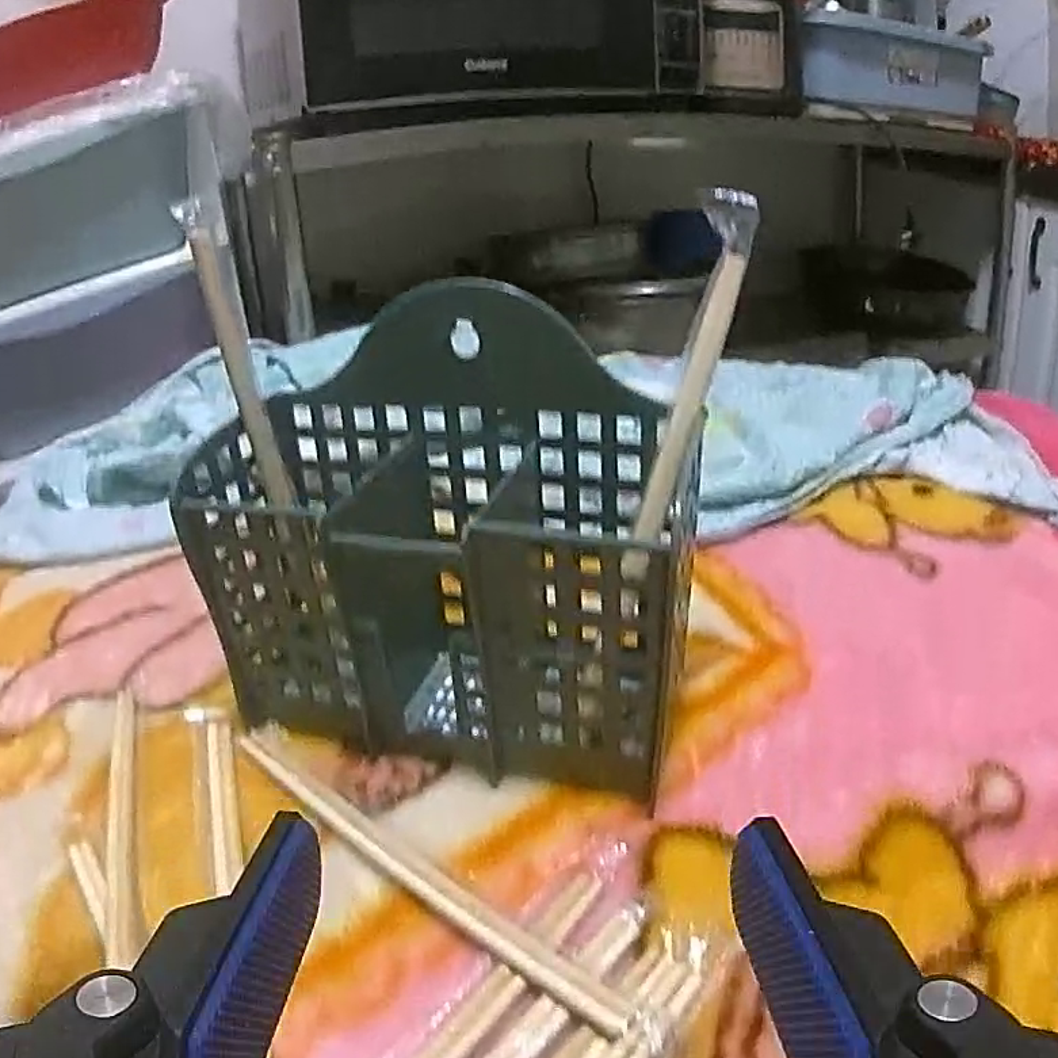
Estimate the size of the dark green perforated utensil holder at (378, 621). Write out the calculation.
Actual size ≈ 17.7 cm
Edges: (392, 753), (489, 282)
Size in pixels = √((489 − 392)² + (753 − 282)²) = 481 px
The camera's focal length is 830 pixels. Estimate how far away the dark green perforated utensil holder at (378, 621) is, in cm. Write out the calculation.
Distance from the camera = focal length × actual size ÷ size in pixels = 830 × 17.7 ÷ 481 = 30.5 cm
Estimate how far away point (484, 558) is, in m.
0.248
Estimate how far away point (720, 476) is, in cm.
45.1
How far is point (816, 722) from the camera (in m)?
0.313
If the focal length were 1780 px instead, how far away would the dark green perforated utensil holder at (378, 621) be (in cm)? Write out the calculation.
Distance from the camera = focal length × actual size ÷ size in pixels = 1780 × 17.7 ÷ 481 = 65.5 cm
